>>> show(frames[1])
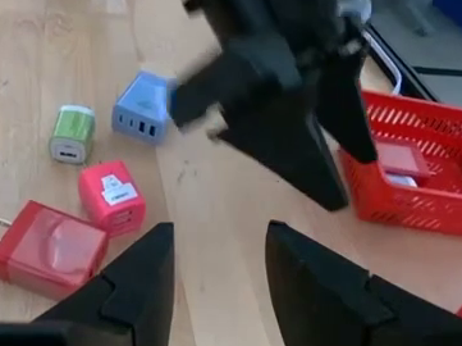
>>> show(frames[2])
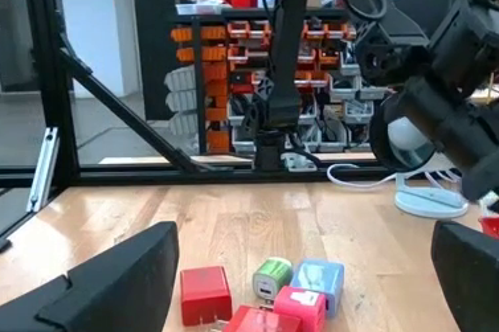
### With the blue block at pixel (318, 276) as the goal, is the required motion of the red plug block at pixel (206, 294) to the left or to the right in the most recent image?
right

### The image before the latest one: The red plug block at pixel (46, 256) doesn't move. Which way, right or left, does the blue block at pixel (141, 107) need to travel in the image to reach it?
left

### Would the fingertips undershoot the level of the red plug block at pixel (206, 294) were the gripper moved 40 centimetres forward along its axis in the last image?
no

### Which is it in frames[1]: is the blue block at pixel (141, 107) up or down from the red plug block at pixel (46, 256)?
up

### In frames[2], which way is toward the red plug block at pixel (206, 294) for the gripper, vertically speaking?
down

